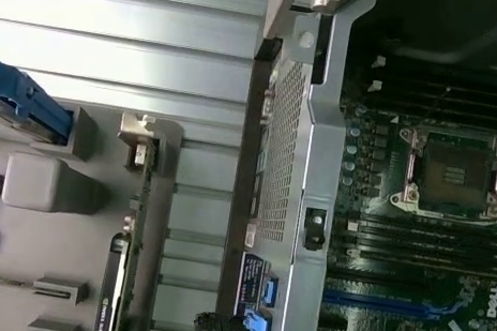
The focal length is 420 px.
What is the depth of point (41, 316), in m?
0.355
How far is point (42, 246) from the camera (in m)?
0.358
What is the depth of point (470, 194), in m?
0.351
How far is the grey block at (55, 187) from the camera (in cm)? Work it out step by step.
Real size: about 2.8 cm
Edges: (51, 211), (60, 159)
Apparent size = sqrt((60 - 51)^2 + (211 - 159)^2) = 53 px
Depth = focal length * real size / apparent size = 420 * 2.8 / 53 = 22.2 cm
